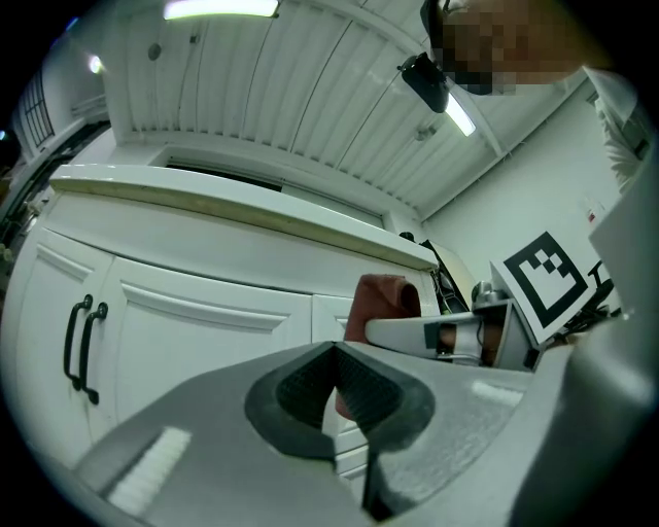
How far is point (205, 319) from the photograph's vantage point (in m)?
0.149

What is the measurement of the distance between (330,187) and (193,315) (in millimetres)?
2347

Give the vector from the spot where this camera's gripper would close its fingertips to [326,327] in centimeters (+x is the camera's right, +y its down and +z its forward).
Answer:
(-1.2, 3.6, 9.5)

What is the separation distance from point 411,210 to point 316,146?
204.1cm

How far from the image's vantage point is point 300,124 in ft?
5.140

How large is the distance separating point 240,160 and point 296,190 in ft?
2.910

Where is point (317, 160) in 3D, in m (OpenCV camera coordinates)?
(-0.179, -1.534, 2.036)

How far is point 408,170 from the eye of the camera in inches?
80.99

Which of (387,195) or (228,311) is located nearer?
(228,311)

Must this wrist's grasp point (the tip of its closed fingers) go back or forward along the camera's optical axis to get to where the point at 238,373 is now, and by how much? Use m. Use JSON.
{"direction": "back", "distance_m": 0.050}

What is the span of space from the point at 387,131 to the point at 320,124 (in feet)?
2.851

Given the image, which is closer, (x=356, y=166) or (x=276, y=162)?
(x=276, y=162)

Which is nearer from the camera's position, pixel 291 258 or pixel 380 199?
pixel 291 258

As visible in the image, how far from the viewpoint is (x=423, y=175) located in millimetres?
2094

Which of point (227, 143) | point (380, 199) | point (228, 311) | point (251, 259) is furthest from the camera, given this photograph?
point (380, 199)

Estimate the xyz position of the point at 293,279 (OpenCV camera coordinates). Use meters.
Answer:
(-0.052, 0.023, 0.222)

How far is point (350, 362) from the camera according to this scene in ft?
0.286

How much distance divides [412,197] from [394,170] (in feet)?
2.272

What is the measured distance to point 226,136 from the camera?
159.7cm

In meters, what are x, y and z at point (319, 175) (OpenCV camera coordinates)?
(-0.145, -1.270, 2.047)

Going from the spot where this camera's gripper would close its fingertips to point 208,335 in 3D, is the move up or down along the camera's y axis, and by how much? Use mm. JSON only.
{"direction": "down", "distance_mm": 30}

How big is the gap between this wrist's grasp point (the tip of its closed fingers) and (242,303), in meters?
0.133

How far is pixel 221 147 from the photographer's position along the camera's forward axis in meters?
1.556

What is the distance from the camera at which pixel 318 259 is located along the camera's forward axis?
0.257m

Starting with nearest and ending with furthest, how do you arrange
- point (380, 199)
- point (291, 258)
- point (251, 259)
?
point (251, 259) < point (291, 258) < point (380, 199)

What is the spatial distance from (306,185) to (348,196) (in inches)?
26.04

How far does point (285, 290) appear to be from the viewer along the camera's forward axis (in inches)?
8.32
